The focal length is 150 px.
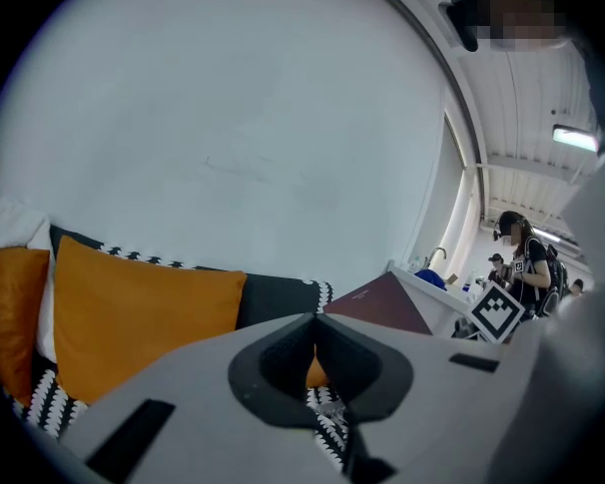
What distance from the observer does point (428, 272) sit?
2.106 feet

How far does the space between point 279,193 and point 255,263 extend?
0.23 metres

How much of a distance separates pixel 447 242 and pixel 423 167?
6.023 feet

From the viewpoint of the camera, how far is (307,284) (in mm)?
538

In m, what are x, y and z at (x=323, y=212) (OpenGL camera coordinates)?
(0.076, 0.106, -0.522)

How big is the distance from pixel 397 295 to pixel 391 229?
603 mm

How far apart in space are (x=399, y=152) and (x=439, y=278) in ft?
2.23

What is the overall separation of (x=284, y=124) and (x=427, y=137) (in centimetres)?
95.0

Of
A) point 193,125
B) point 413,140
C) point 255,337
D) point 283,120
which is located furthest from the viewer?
point 413,140

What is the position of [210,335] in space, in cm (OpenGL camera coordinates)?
(-19.3, -19.4, -25.7)

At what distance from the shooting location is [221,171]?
0.36 metres

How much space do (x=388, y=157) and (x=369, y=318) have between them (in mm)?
685

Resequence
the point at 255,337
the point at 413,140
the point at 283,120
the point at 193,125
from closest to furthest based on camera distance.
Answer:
the point at 255,337 → the point at 193,125 → the point at 283,120 → the point at 413,140

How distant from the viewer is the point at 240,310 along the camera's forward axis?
1.305ft

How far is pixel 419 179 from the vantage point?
72.0cm

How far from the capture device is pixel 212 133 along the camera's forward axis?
315 mm

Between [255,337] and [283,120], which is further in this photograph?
[283,120]

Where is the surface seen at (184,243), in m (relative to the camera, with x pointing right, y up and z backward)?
(-0.333, -0.006, -0.365)

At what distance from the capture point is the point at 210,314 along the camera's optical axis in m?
0.27

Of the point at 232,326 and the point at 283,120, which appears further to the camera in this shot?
the point at 283,120

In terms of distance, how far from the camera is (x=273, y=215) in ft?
1.48

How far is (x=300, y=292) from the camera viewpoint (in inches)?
20.05
